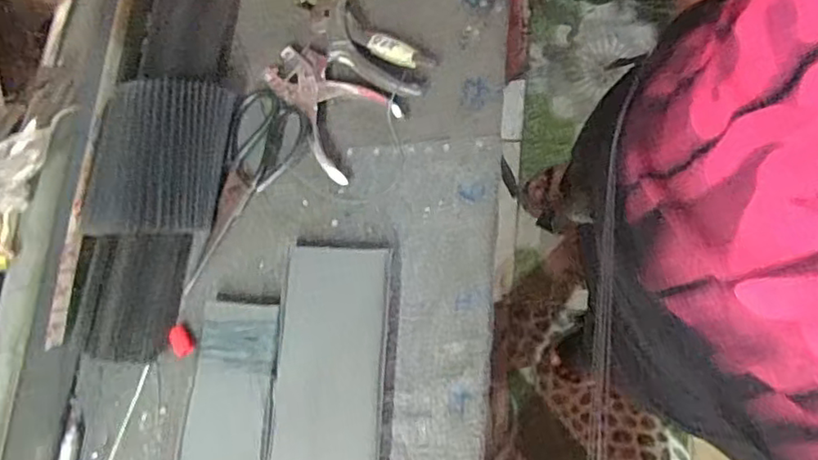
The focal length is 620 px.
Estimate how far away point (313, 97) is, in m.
0.642
